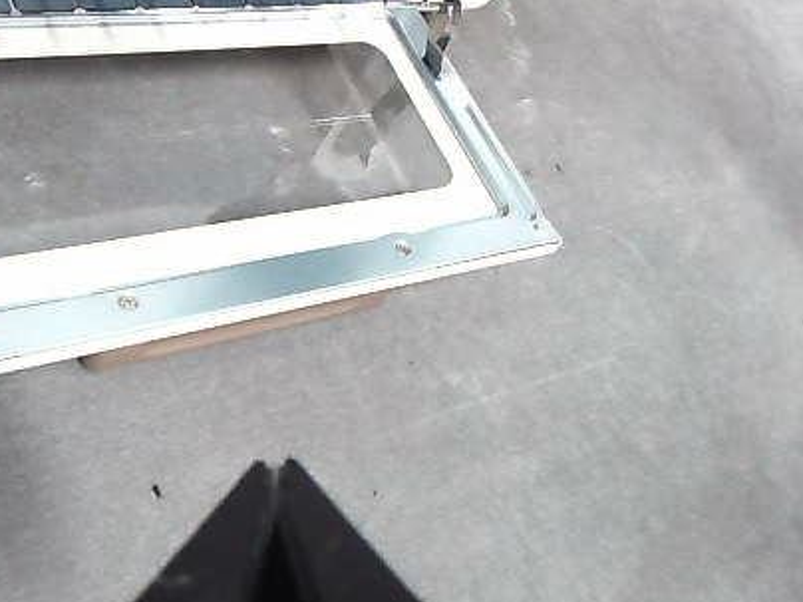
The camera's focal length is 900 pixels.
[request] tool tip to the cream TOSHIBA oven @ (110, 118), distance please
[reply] I estimate 12.3 inches.
